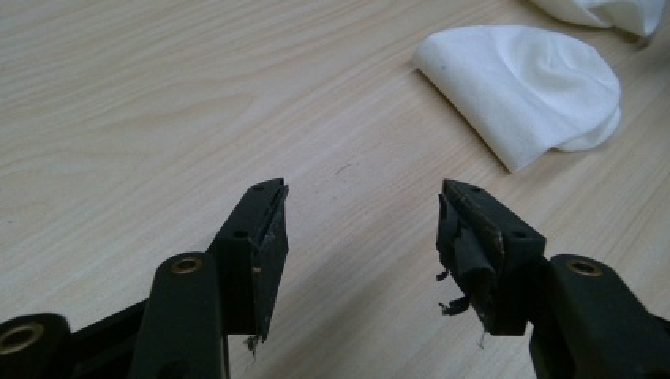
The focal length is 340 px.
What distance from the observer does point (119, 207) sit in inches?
5.21

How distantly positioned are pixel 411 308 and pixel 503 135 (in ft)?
0.31

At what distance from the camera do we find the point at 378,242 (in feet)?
0.45

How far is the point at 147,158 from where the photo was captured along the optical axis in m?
0.14

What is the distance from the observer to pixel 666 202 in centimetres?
16.4

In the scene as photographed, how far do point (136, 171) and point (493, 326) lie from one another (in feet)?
0.46

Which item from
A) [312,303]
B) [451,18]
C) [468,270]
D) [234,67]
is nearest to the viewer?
[468,270]

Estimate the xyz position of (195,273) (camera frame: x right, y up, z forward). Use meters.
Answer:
(-0.027, -0.016, 0.066)

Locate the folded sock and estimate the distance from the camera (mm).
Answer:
(526, 89), 173 mm

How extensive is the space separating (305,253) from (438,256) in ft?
0.17

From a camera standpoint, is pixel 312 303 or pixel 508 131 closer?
pixel 312 303

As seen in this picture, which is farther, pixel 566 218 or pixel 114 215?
pixel 566 218

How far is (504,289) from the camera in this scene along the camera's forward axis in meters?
0.07

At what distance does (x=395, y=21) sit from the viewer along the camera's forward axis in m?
0.21

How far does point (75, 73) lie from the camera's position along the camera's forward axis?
6.44 inches

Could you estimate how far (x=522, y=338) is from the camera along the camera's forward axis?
12.4cm

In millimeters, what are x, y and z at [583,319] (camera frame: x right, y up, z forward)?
(40, -21, 54)

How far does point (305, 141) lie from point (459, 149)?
7.4 centimetres
